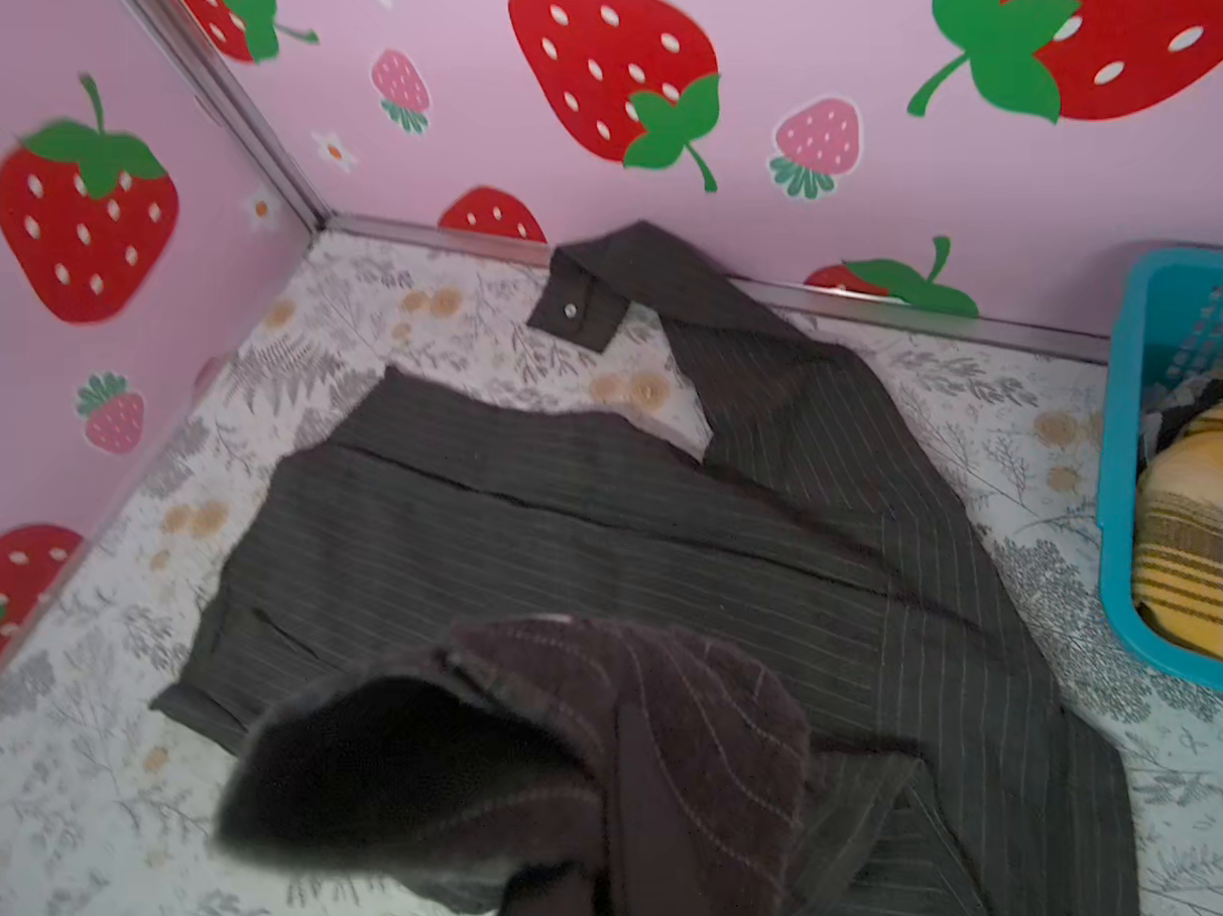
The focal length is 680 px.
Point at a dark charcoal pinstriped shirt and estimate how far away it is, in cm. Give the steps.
Pixel: (804, 546)
Endpoints: (328, 440), (1122, 770)
Apparent size = √((1122 − 328)² + (770 − 440)²) = 860 px
Physical size ≈ 64.0 cm
Distance from the camera = focal length × physical size / apparent size = 680 × 64.0 / 860 = 50.6 cm
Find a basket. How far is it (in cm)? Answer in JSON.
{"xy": [1213, 307], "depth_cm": 44.7}
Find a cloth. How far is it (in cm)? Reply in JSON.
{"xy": [562, 757], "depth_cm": 7.9}
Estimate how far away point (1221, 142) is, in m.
0.412
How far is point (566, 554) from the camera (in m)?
0.548
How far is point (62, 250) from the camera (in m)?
0.666
